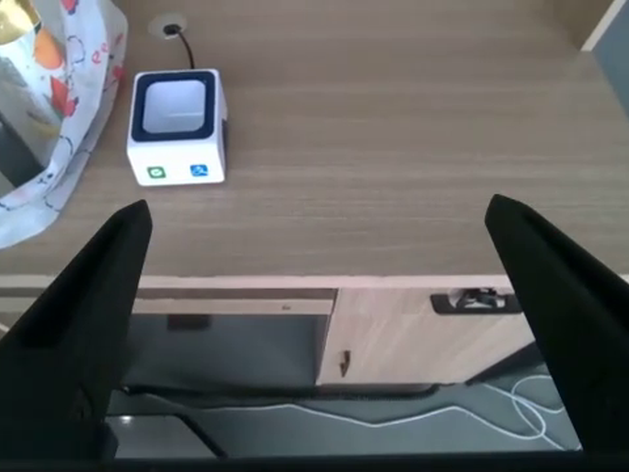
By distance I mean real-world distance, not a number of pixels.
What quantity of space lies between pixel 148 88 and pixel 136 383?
834mm

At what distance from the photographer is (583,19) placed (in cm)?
61.1

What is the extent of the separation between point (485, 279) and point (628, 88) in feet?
5.526

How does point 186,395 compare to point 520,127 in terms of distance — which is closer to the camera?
point 520,127

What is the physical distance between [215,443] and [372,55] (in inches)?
35.69

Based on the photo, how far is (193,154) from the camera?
43.2 cm

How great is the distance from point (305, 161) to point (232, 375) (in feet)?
2.441

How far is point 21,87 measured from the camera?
1.428 ft

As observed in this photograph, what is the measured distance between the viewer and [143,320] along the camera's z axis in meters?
1.121

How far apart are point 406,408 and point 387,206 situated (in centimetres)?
77.6

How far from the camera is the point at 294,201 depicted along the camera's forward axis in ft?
1.536

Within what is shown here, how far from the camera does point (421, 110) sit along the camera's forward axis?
54.8 cm

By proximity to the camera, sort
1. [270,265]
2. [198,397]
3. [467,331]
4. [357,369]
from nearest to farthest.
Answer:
[270,265]
[467,331]
[357,369]
[198,397]

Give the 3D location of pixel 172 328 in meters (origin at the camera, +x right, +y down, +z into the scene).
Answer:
(-0.378, 0.246, 1.113)

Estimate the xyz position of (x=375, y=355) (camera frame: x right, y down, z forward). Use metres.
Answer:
(0.108, 0.214, 0.775)

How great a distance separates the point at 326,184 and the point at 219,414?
30.82 inches

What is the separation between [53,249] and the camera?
1.379 feet

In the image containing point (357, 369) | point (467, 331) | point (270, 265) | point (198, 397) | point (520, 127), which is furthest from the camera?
point (198, 397)

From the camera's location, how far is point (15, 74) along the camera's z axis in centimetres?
41.9

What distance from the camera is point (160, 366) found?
3.485 ft

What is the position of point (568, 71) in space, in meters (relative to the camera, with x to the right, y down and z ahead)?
(0.343, -0.224, 0.602)

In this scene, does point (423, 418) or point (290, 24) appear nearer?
point (290, 24)

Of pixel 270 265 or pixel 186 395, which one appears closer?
pixel 270 265
